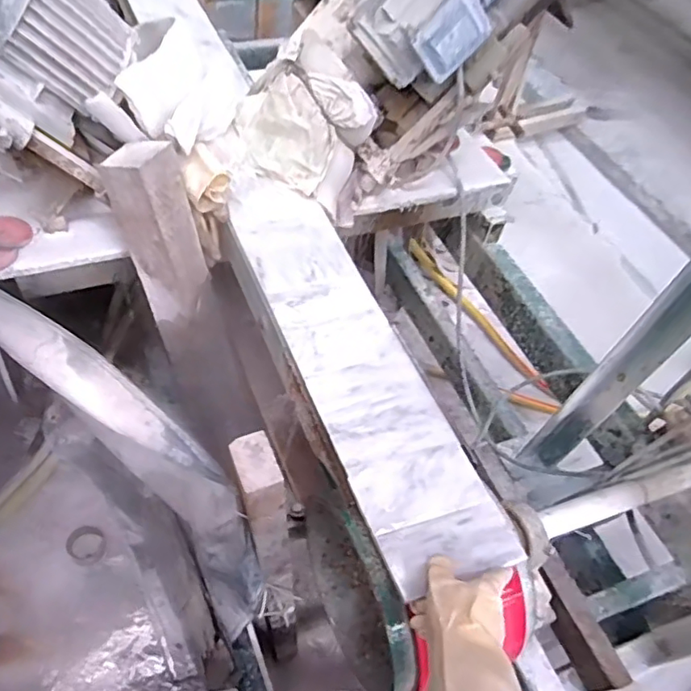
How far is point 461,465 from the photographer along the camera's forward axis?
69.7 cm

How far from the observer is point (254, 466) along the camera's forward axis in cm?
67.2

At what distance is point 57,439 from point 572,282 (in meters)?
1.785

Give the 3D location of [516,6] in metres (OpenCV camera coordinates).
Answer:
(0.253, -0.513, 1.001)

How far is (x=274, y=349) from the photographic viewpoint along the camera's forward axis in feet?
2.636

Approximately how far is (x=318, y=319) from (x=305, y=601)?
79.8 centimetres

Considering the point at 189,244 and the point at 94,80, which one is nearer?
the point at 94,80

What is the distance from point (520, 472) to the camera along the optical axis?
116.8cm

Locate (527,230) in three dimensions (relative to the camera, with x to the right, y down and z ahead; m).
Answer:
(0.657, -0.411, 2.316)

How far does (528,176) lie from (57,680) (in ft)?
7.801

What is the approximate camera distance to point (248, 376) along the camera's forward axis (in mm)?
1086

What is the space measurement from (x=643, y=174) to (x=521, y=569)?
7.482 ft

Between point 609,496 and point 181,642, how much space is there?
2.939 ft

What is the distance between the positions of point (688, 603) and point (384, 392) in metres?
0.777

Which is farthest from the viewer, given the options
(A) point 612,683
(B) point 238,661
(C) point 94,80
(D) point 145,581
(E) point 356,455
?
(D) point 145,581

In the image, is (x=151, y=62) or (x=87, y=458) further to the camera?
(x=87, y=458)

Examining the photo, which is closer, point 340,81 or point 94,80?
point 94,80

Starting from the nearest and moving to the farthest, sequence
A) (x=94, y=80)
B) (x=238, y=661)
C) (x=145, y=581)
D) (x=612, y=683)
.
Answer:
(x=94, y=80) → (x=612, y=683) → (x=238, y=661) → (x=145, y=581)

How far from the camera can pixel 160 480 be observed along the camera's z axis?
1.014 m

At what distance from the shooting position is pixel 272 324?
31.70 inches

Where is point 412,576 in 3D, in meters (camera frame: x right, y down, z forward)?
(0.069, 0.246, 0.599)

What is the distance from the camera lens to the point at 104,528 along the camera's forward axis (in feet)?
4.113

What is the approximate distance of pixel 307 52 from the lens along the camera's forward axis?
0.961 meters
